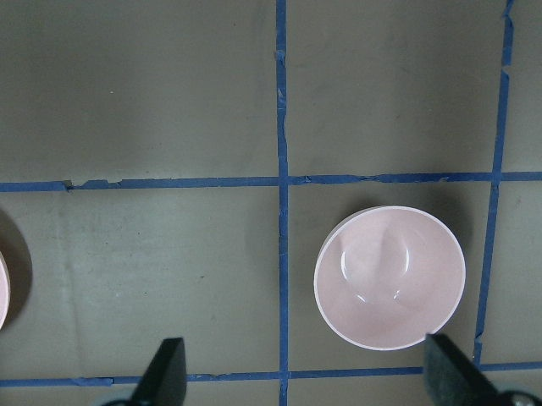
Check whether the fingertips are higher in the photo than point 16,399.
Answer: Yes.
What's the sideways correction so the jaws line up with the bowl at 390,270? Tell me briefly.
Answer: Estimate: 121 millimeters right.
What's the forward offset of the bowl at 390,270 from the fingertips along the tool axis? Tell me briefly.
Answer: Around 280 millimeters to go.
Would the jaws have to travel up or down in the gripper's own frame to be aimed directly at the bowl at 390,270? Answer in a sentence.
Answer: You'd move down.
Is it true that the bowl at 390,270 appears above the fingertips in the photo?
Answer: Yes.
